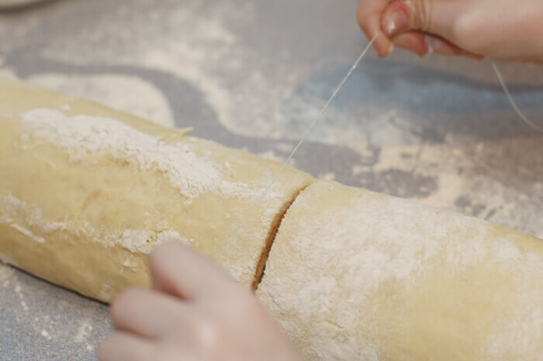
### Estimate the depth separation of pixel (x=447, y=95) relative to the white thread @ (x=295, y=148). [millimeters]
Approximately 133 millimeters.

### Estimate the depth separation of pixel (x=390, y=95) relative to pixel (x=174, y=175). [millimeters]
Approximately 141 millimeters.

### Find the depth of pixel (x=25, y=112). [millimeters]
Approximately 382 millimeters.

